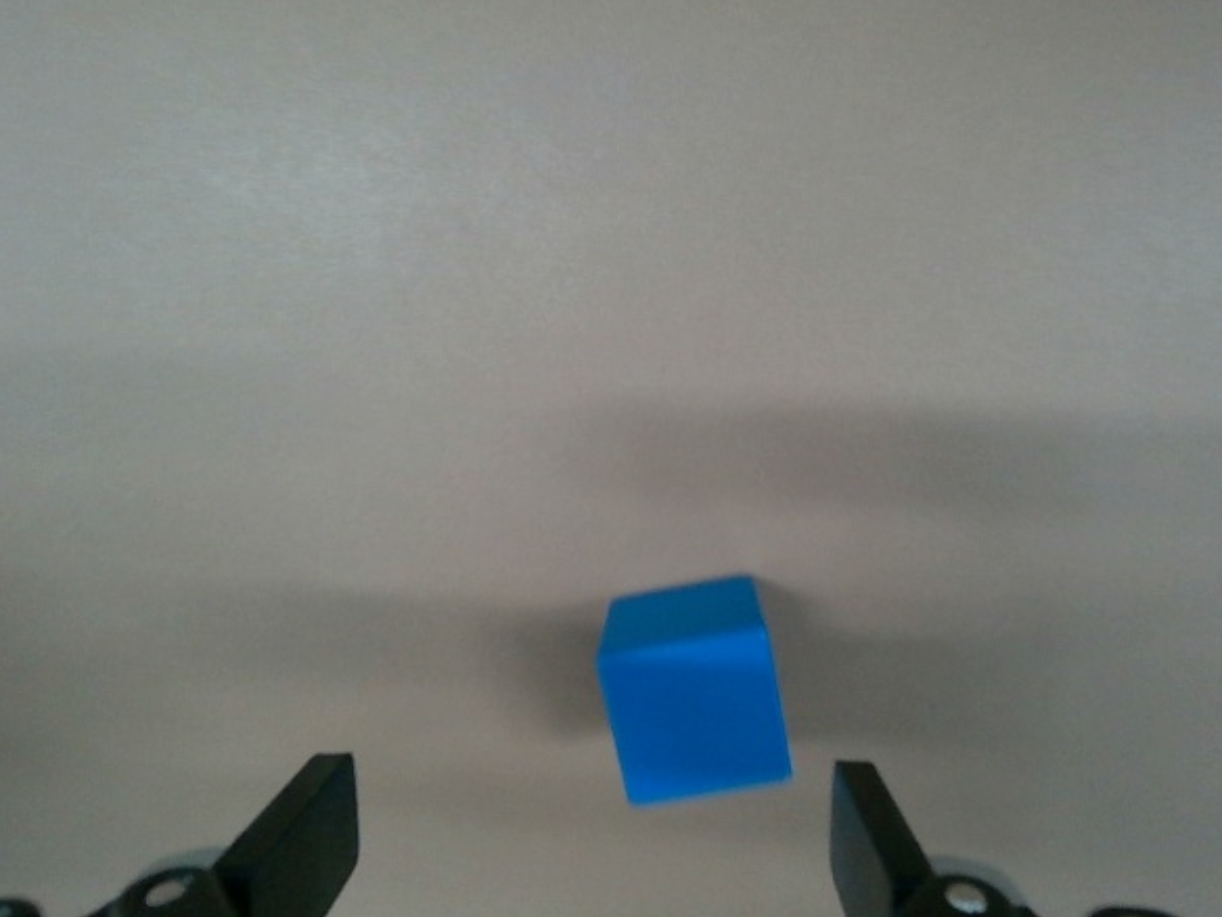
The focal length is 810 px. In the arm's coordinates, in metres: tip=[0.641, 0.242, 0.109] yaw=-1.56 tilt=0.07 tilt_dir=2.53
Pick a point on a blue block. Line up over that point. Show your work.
Blue block: pixel (695, 687)
Where the gripper would land: (625, 653)
Offset right in the picture ~ 0.020 m
Offset up in the picture ~ -0.009 m
Picture right, in the arm's axes = (cos(yaw), sin(yaw)) = (cos(-1.56), sin(-1.56)) = (0.011, -1.000)
Picture up, in the arm's axes = (-sin(yaw), cos(yaw)) = (1.000, 0.011)
Move = offset right * picture right + offset up * picture up = 0.020 * (0.011, -1.000) + (-0.009) * (1.000, 0.011) = (-0.009, -0.020) m
Goal = tip + move = (0.641, 0.242) + (-0.009, -0.020) = (0.632, 0.222) m
Length of the move = sqrt((-0.009)**2 + (-0.020)**2) = 0.022 m
Lined up already (within 0.02 m)? 0.022 >= 0.02, so no
